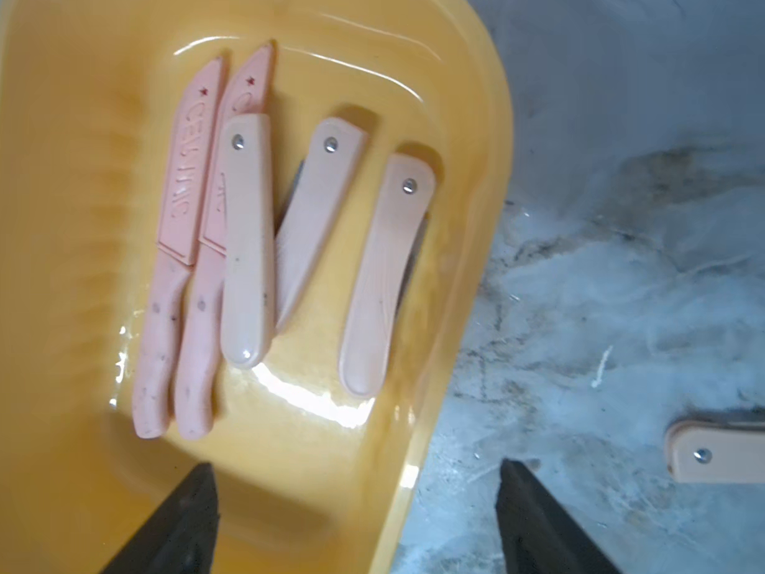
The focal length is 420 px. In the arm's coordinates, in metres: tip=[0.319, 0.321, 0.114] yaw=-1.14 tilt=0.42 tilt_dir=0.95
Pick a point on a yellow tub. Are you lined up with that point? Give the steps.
Yellow tub: pixel (43, 263)
Spot straight below the gripper: (405, 356)
Error right in the picture: about -0.138 m
Error up in the picture: about 0.036 m
Picture right, in the arm's axes = (cos(yaw), sin(yaw)) = (cos(-1.14), sin(-1.14)) = (0.418, -0.909)
Picture up, in the arm's axes = (-sin(yaw), cos(yaw)) = (0.909, 0.418)
Move = error right * picture right + error up * picture up = -0.138 * (0.418, -0.909) + 0.036 * (0.909, 0.418) = (-0.025, 0.140) m
Goal = tip + move = (0.319, 0.321) + (-0.025, 0.140) = (0.294, 0.461) m
Distance to move = sqrt((-0.025)^2 + 0.140^2) = 0.142 m
Lined up (within 0.02 m)? 0.142 >= 0.02, so no
